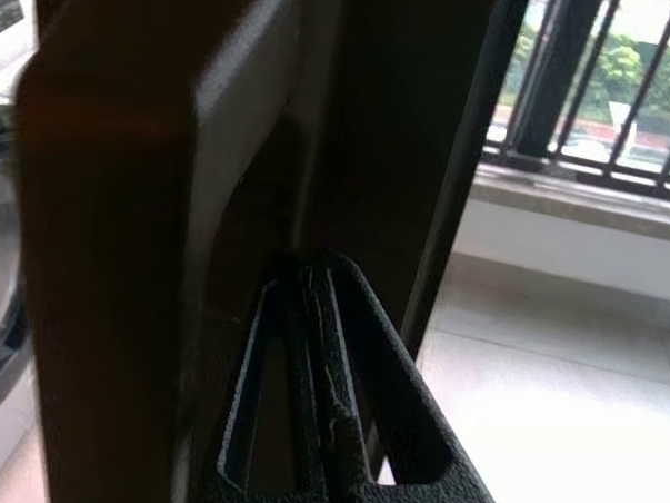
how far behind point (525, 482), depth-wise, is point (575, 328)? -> 42 centimetres.
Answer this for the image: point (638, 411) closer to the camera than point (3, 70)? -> No.
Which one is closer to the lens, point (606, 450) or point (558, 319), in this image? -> Point (606, 450).
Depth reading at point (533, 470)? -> 152 centimetres.
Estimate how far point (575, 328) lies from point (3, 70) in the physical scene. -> 151 centimetres.
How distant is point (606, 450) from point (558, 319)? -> 42 centimetres.
